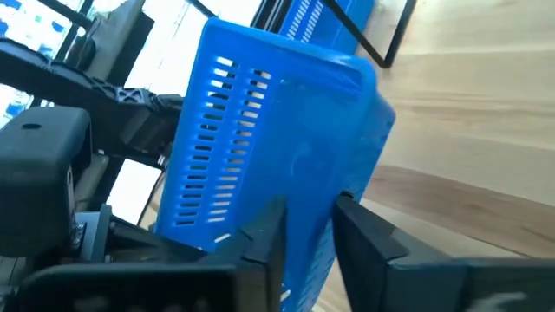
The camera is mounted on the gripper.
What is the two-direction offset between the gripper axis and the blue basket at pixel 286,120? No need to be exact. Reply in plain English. Adjust 1 cm left and 2 cm up.
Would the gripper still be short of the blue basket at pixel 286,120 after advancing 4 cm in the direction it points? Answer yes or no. Yes.
